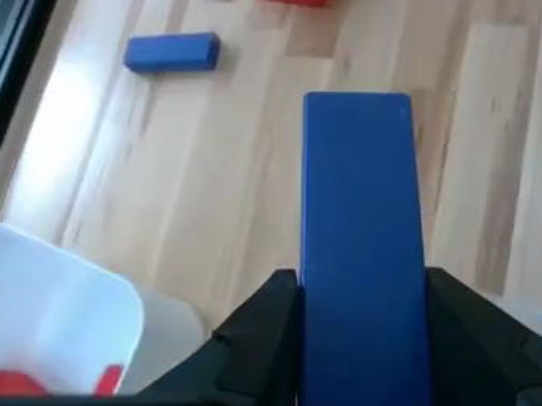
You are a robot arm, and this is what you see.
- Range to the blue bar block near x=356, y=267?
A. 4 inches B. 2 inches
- A.
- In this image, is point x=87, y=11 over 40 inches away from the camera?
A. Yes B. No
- B.
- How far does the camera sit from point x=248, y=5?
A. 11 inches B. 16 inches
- B.
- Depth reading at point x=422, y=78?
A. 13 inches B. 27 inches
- A.
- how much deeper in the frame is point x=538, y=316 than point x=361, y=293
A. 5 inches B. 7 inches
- B.
